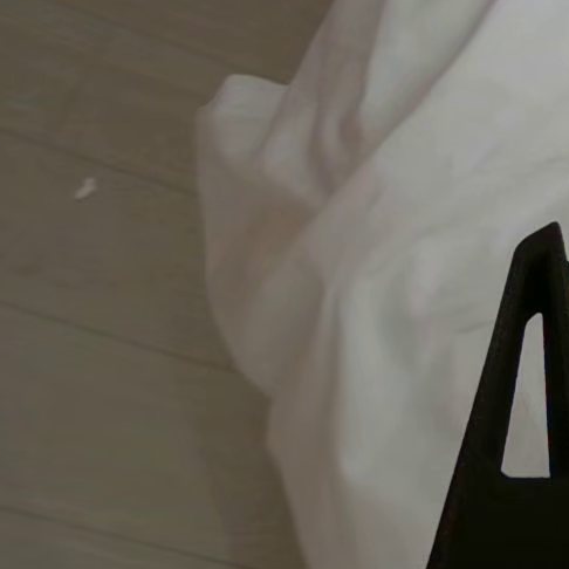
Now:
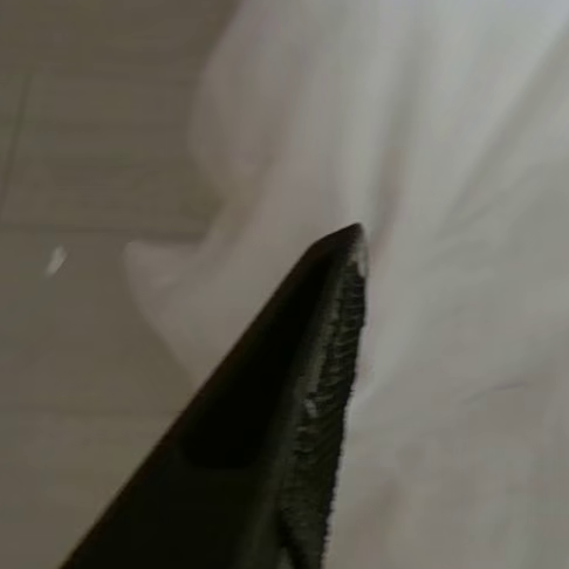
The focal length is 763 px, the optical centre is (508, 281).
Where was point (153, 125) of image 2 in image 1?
[206, 95]
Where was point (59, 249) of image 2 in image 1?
[91, 179]
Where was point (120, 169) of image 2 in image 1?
[166, 124]
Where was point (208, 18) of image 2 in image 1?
[280, 17]
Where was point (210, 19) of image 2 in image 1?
[281, 18]
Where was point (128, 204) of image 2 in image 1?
[164, 155]
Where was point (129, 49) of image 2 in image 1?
[204, 26]
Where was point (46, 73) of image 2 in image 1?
[128, 28]
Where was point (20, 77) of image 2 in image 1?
[105, 27]
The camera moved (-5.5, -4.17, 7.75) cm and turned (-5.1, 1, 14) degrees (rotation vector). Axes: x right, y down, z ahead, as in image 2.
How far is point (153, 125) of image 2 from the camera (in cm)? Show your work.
Same point in image 1: (206, 95)
Lens distortion: small
Corrected for the turn = (206, 95) rotated by (5.1, -1, -14) degrees = (138, 104)
Shift in y = 104 - 125 = -21 px
Pixels from centre = 104 - 281 = -177 px
Depth = (focal length × move down - pixels from centre × move ahead) / shift = (763 × (-4.17) - (-177) × 7.75) / (-21) = (-3181.71 - (-1371.75)) / (-21) = -1809.96 / (-21) = 86.2 cm
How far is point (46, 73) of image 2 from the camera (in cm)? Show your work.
Same point in image 1: (128, 28)
Lens distortion: too large to triangulate
Depth by eye ≈ 86.3 cm
